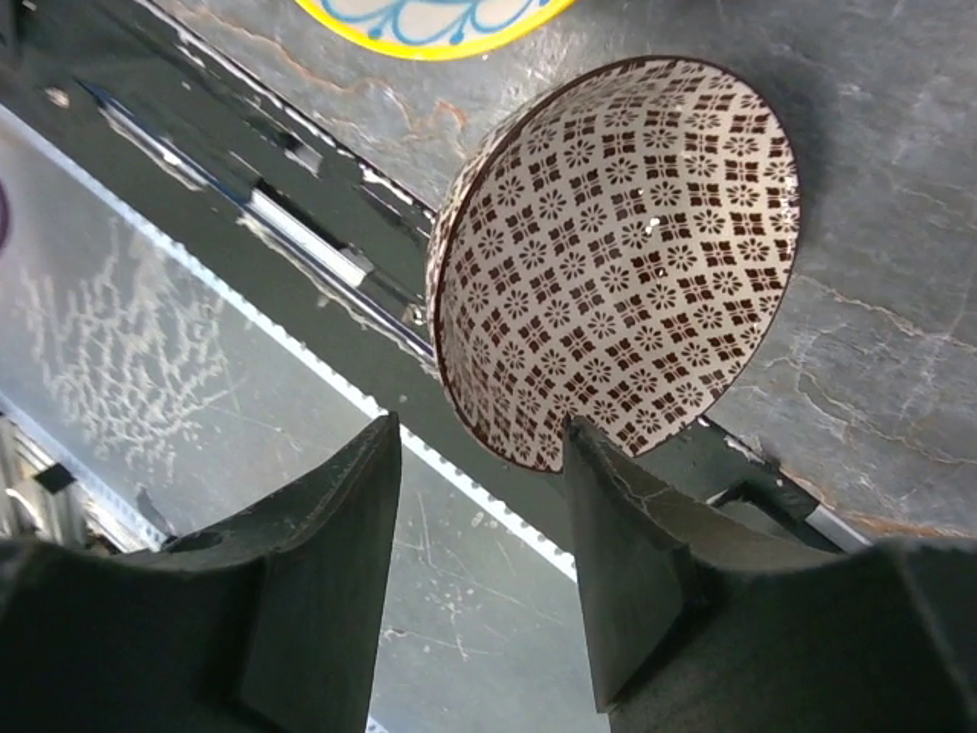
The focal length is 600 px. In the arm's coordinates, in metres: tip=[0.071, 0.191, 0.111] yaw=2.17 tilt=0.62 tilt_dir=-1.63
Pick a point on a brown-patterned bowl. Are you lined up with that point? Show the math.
Brown-patterned bowl: at (615, 237)
Spot straight below the gripper: (570, 341)
Offset right in the image: about 0.006 m
Offset up in the image: about 0.030 m
Image right, in the arm's axes = (cos(yaw), sin(yaw)) = (cos(2.17), sin(2.17)) = (-0.564, 0.826)
Image up, in the arm's axes = (-sin(yaw), cos(yaw)) = (-0.826, -0.564)
Move = offset right * image right + offset up * image up = 0.006 * (-0.564, 0.826) + 0.030 * (-0.826, -0.564) = (-0.028, -0.012) m
Target = tip + move = (0.071, 0.191) + (-0.028, -0.012) = (0.043, 0.179) m
Distance to move = sqrt((-0.028)^2 + (-0.012)^2) = 0.030 m
Lined up (within 0.02 m)? 0.030 >= 0.02, so no
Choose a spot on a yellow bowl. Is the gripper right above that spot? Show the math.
Yellow bowl: at (405, 29)
Spot straight below the gripper: (570, 341)
Offset right in the image: about -0.035 m
Offset up in the image: about 0.088 m
Image right, in the arm's axes = (cos(yaw), sin(yaw)) = (cos(2.17), sin(2.17)) = (-0.564, 0.826)
Image up, in the arm's axes = (-sin(yaw), cos(yaw)) = (-0.826, -0.564)
Move = offset right * image right + offset up * image up = -0.035 * (-0.564, 0.826) + 0.088 * (-0.826, -0.564) = (-0.053, -0.079) m
Target = tip + move = (0.071, 0.191) + (-0.053, -0.079) = (0.018, 0.112) m
Distance to move = sqrt((-0.053)^2 + (-0.079)^2) = 0.095 m
Lined up (within 0.02 m)? 0.095 >= 0.02, so no
